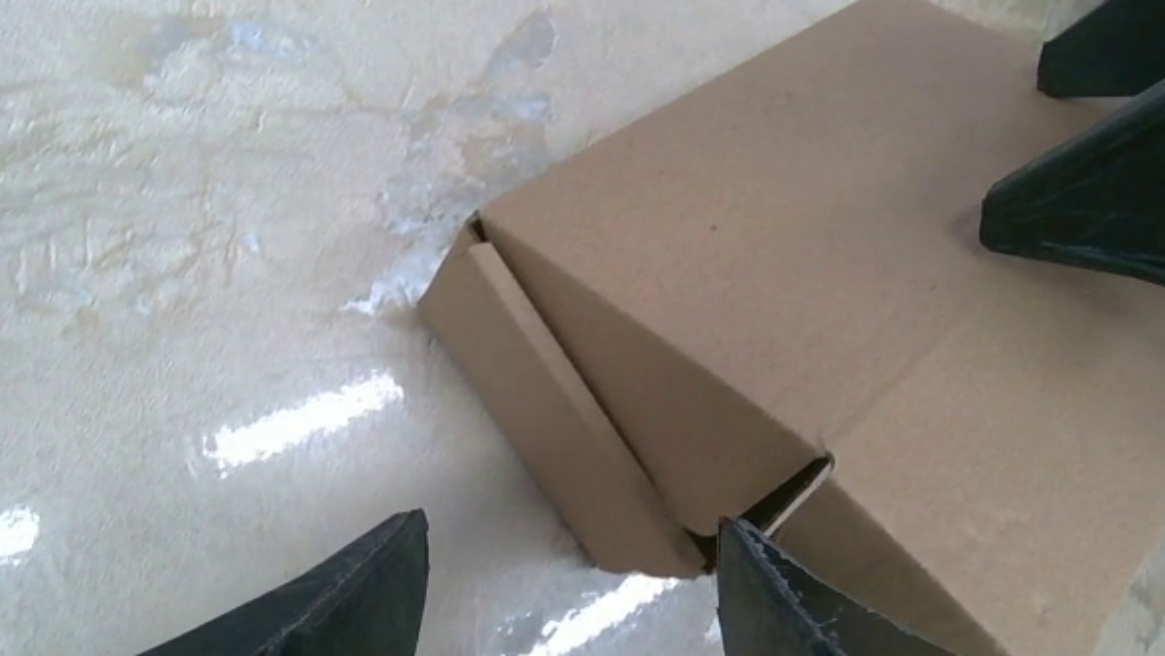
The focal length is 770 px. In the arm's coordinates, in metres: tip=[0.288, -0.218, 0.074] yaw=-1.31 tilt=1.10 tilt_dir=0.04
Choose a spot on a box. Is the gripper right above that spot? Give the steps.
Box: at (751, 287)
Where the gripper would land: (481, 546)
Offset right in the picture ≈ 0.031 m
Offset up in the picture ≈ 0.049 m
Picture right, in the arm's axes = (cos(yaw), sin(yaw)) = (cos(-1.31), sin(-1.31)) = (0.258, -0.966)
Picture up, in the arm's axes = (-sin(yaw), cos(yaw)) = (0.966, 0.258)
Move = offset right × picture right + offset up × picture up = 0.031 × (0.258, -0.966) + 0.049 × (0.966, 0.258) = (0.055, -0.017) m
Target = tip + move = (0.288, -0.218) + (0.055, -0.017) = (0.343, -0.235) m
Distance to move = √(0.055² + (-0.017)²) = 0.058 m
Lined up (within 0.02 m)? 0.058 ≥ 0.02, so no
